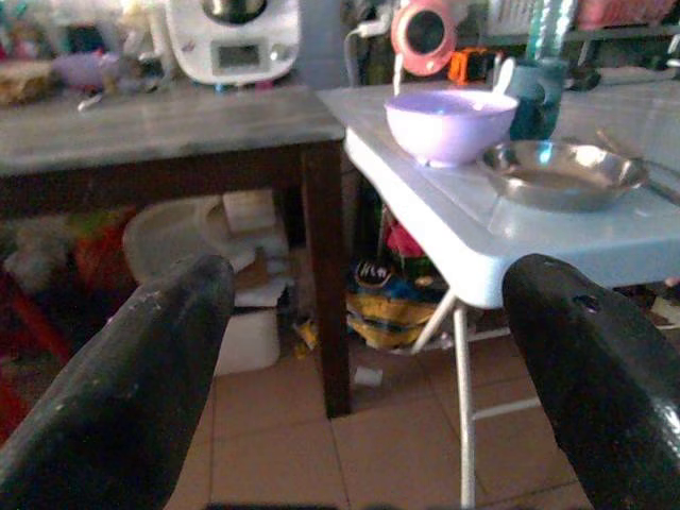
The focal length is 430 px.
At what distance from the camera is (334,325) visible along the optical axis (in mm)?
888

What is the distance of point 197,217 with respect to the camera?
127.6cm

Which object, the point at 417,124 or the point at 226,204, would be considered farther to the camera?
the point at 226,204

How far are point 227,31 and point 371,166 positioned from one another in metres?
0.60

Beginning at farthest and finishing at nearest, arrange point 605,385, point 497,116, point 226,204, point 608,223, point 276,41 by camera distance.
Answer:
1. point 226,204
2. point 276,41
3. point 497,116
4. point 608,223
5. point 605,385

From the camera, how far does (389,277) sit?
110.0cm

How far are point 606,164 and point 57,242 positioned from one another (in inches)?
50.12

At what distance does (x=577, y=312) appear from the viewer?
2.88 inches

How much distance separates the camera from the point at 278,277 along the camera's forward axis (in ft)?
3.62

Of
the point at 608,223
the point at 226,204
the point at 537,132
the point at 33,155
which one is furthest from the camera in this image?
the point at 226,204

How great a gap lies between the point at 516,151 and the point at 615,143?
0.448 feet

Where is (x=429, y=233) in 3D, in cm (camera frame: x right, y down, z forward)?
(7.7, -1.9, 39.0)

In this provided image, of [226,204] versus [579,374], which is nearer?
[579,374]

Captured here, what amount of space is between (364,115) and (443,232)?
0.41 meters

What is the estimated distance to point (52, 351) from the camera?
3.440 ft

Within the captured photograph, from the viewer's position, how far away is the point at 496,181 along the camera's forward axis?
0.39m

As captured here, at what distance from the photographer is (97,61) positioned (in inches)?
37.29

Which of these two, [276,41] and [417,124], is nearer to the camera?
[417,124]

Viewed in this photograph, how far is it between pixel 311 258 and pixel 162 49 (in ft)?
2.32

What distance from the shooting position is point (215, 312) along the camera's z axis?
88 mm

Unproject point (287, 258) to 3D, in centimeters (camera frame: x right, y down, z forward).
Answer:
(-15.3, 1.3, 117.6)

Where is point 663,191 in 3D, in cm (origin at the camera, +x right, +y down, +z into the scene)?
(29.7, -5.8, 39.9)

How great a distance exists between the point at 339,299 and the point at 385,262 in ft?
1.10
